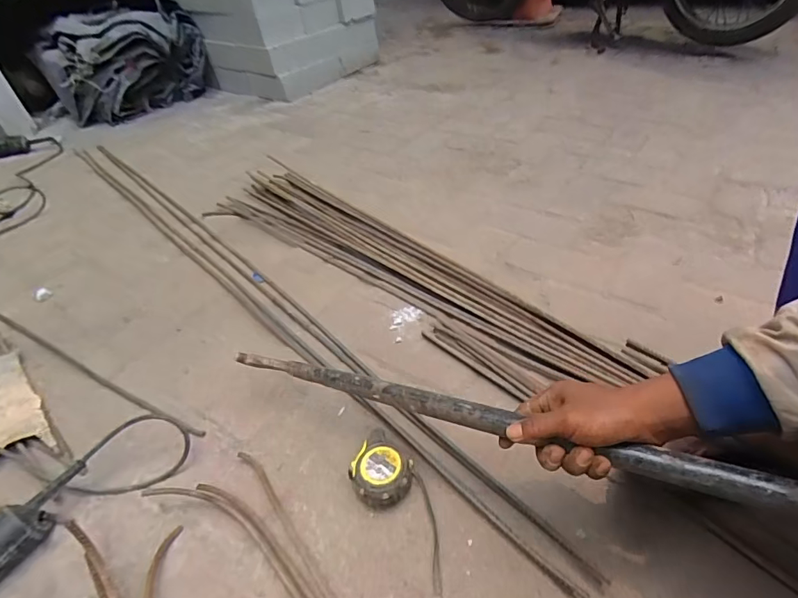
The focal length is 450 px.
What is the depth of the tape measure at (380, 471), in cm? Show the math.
Opposite edges: (380, 441), (380, 511)
True size ≈ 8.9 cm
Size in the image = 511 - 441 = 70 px
Depth = focal length * true size / size in the image = 450 * 8.9 / 70 = 57.2 cm
